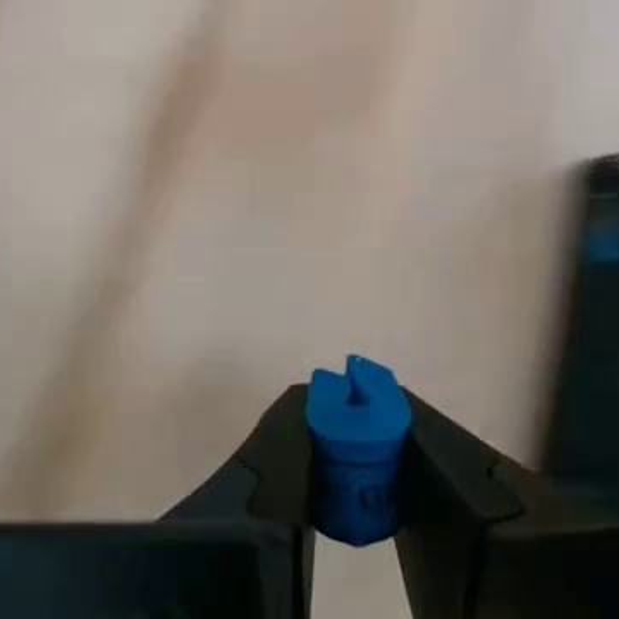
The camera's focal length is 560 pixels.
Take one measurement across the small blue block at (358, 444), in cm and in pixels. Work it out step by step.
True size ≈ 3.1 cm
Opposite edges: (358, 356), (358, 545)
Size in the image = 545 - 356 = 189 px
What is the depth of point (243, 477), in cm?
6.8
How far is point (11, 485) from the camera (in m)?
0.12
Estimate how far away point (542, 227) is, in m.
0.18
